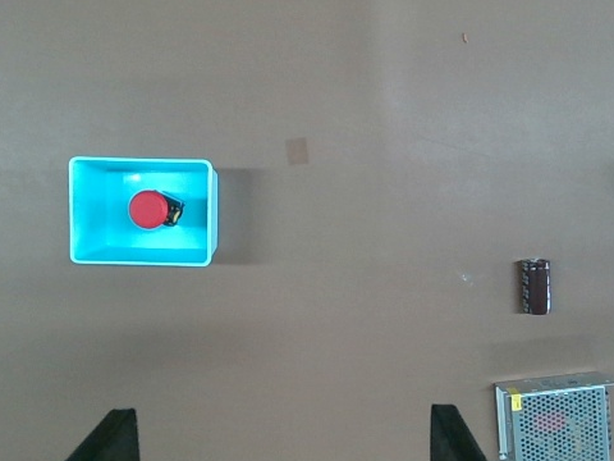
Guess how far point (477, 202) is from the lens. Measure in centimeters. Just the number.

57.3

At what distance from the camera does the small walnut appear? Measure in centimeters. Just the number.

Not visible

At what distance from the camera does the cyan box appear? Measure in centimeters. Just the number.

55.9

